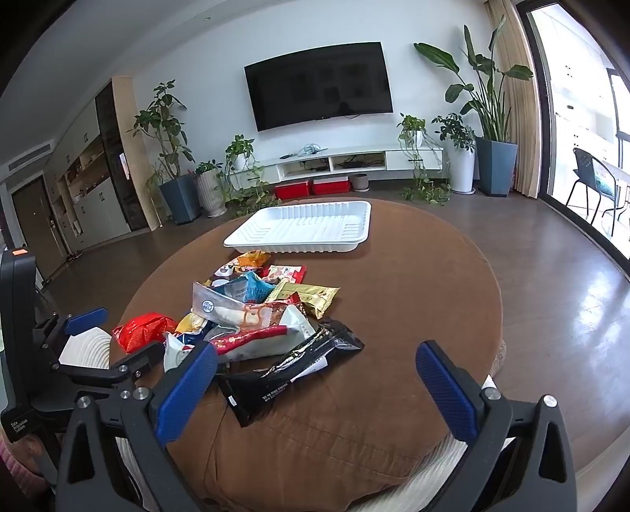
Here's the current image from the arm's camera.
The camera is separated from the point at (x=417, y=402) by 18 cm.
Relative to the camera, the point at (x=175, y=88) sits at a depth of 172 cm.
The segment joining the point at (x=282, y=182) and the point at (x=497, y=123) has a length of 202 cm.
